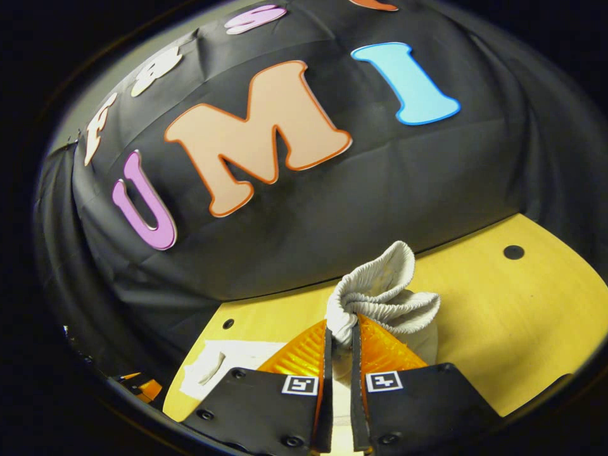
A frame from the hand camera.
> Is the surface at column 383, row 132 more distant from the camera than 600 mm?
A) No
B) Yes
A
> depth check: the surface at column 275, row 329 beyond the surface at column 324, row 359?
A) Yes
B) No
A
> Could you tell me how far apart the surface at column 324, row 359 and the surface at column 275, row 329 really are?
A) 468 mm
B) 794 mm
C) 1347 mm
A
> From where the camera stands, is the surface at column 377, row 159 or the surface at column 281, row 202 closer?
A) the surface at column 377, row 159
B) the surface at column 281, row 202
A
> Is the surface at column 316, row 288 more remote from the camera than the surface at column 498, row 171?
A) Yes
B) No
A
